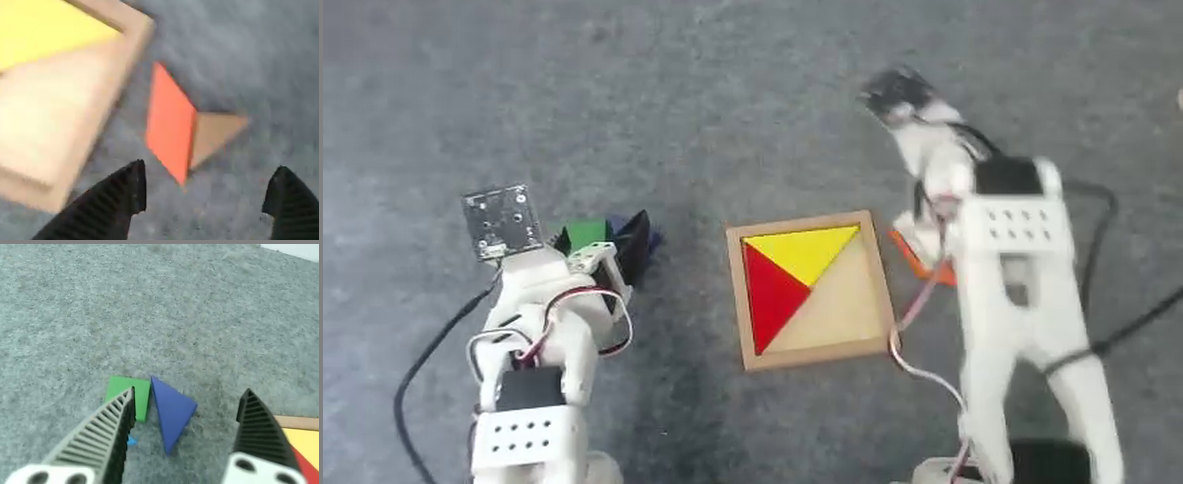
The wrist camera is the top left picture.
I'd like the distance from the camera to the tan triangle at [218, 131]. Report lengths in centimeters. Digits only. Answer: 19.2
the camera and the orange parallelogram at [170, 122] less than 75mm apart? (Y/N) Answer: N
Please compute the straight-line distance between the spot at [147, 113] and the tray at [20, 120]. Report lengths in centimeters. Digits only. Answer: 6.9
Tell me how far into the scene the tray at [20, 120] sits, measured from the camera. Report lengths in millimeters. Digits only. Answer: 183
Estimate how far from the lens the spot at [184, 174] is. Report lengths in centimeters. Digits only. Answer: 18.9
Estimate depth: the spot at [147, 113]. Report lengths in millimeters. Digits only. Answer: 192
